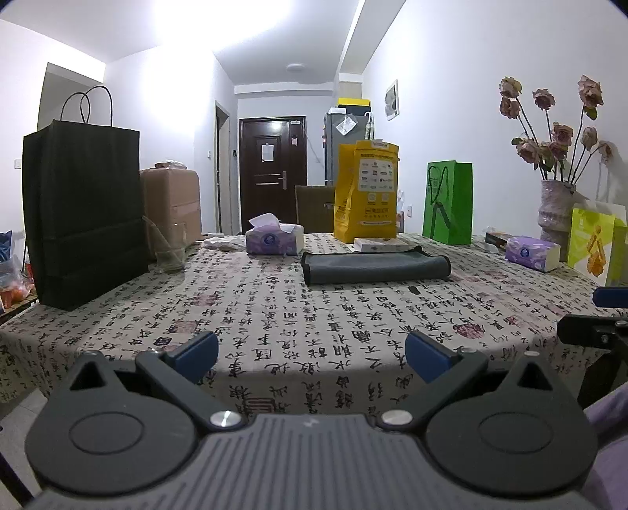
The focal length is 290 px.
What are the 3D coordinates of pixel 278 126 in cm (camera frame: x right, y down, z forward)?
(-60.1, -237.0, 478.4)

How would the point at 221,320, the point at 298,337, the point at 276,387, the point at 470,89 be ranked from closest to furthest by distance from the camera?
the point at 276,387
the point at 298,337
the point at 221,320
the point at 470,89

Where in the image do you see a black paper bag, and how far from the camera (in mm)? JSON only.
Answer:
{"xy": [83, 220], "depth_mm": 395}

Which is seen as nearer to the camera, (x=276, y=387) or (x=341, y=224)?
(x=276, y=387)

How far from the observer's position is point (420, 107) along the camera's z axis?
1831 millimetres

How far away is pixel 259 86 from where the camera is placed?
4.337 metres

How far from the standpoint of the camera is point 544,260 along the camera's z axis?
0.548 metres

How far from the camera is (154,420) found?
0.052 meters

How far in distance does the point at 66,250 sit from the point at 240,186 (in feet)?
15.880

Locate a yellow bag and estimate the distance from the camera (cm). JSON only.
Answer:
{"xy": [367, 196], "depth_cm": 83.1}

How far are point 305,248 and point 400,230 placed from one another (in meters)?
1.783

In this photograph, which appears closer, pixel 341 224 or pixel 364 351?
pixel 364 351

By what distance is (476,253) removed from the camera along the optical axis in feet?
2.443

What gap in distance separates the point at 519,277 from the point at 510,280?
0.134 feet

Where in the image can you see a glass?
[169, 251]

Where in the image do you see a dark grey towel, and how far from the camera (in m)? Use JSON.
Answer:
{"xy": [376, 267], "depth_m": 0.536}

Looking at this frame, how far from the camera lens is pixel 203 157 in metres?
3.124

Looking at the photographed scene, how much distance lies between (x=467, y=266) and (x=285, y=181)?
4633mm

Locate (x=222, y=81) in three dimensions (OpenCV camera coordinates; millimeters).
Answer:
(-1324, -2639, 3579)

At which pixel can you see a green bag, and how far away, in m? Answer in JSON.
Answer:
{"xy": [448, 202], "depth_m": 0.857}

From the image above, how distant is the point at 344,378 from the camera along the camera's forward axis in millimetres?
279

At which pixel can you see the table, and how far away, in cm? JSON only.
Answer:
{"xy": [275, 314], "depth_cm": 40.6}

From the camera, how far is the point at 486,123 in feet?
3.636
